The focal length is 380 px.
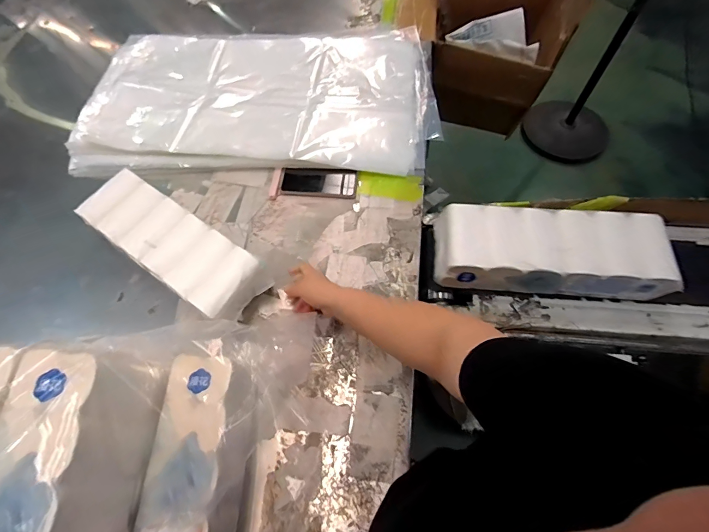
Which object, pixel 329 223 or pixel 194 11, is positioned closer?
pixel 329 223

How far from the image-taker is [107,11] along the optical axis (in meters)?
1.167

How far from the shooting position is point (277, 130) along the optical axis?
88.5 centimetres

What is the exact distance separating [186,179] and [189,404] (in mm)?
534

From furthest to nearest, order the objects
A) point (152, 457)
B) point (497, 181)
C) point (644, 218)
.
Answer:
point (497, 181) > point (644, 218) > point (152, 457)

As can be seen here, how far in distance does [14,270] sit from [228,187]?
0.462 metres

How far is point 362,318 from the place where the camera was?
1.821 feet

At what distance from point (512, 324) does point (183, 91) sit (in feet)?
3.090

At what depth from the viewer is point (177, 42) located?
1.019m

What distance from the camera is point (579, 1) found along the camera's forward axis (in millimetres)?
954

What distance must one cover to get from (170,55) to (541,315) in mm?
1097

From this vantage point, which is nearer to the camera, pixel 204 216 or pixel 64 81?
pixel 204 216

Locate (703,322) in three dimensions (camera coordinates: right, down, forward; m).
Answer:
(0.616, 0.100, 0.663)

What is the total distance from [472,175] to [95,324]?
1.659 m

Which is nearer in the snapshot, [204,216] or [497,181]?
[204,216]

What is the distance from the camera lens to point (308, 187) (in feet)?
2.730

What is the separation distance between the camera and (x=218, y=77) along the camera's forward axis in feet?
3.214

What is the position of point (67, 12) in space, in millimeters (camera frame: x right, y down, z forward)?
(-878, -776, 1149)

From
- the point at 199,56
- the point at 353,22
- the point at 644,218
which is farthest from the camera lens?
the point at 353,22

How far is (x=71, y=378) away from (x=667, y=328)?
0.898m

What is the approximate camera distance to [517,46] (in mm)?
1078

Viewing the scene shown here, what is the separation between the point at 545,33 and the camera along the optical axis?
1128 millimetres

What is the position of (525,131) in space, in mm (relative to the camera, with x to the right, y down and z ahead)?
(852, -670, 1874)
